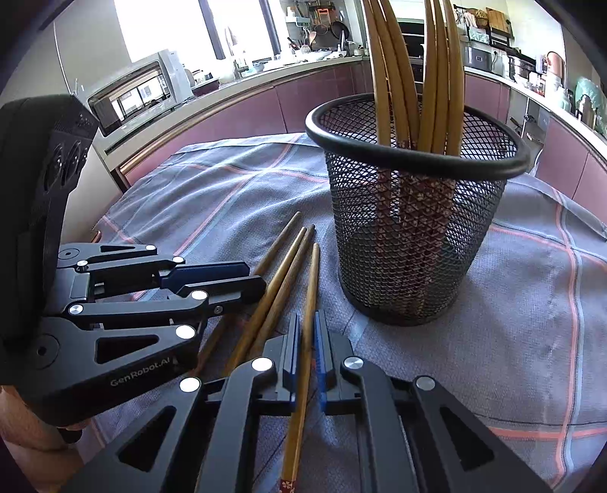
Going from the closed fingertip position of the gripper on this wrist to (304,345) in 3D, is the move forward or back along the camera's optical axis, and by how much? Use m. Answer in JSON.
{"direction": "back", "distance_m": 0.021}

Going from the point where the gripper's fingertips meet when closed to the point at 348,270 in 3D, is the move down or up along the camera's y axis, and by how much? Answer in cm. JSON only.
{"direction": "up", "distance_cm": 3.3}

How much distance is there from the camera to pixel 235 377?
70 millimetres

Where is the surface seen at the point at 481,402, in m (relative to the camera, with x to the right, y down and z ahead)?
(0.089, 0.071, 0.076)

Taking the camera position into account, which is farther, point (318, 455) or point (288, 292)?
point (288, 292)

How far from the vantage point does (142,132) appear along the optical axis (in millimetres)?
426

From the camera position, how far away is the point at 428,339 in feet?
0.35

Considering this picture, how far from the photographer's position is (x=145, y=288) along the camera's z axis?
0.12 m

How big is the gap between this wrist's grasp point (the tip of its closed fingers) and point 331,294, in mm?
24

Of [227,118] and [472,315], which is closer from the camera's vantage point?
[472,315]

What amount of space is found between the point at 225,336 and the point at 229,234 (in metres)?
0.09

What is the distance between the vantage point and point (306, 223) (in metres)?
0.18

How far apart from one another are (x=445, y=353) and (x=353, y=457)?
70 mm

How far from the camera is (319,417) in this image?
0.309 ft

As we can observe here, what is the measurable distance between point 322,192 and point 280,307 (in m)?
0.11

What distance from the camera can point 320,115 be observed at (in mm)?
83

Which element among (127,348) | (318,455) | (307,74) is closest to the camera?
(127,348)

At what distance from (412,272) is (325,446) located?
0.09m

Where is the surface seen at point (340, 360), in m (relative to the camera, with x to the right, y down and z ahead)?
(0.014, 0.038, 0.084)

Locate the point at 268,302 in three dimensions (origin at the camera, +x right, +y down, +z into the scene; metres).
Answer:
(-0.022, 0.024, 0.139)

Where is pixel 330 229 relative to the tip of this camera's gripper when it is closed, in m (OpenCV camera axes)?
(0.018, -0.061, 0.040)

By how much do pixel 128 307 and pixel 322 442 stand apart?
0.342 feet

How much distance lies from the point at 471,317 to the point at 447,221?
79 mm

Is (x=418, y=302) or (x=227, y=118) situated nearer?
(x=418, y=302)

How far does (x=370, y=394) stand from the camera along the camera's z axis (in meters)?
0.06

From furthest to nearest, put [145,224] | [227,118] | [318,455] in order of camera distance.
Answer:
1. [227,118]
2. [145,224]
3. [318,455]

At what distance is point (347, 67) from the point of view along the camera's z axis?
130.1 centimetres
